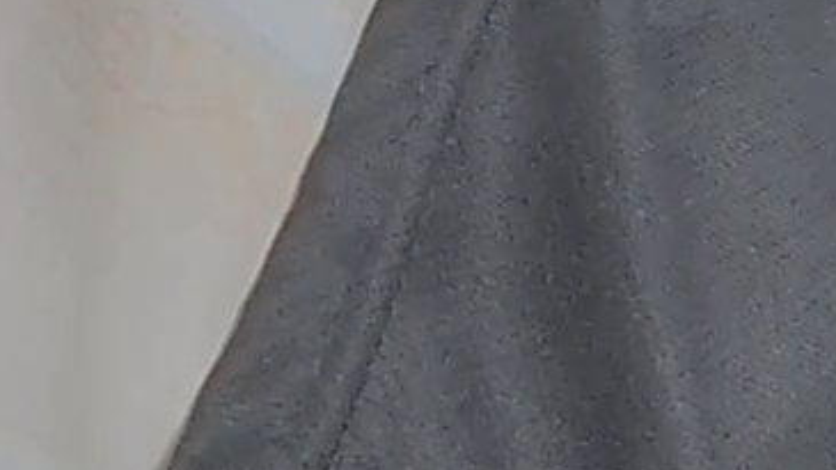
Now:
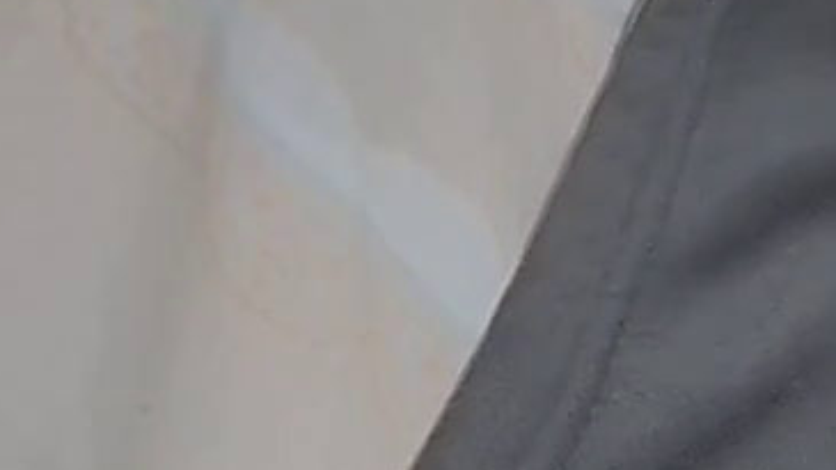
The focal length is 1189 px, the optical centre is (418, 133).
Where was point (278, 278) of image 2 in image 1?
out of view
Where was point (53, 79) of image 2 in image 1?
out of view
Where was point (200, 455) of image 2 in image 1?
out of view
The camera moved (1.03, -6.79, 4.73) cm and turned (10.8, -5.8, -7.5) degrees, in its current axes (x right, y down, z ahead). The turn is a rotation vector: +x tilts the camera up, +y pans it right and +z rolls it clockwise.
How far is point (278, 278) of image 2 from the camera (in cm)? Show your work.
Match in image 1: out of view, so can't triangulate
Estimated depth: about 14.0 cm
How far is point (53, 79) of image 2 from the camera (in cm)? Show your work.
Match in image 1: out of view, so can't triangulate
Estimated depth: about 13.1 cm
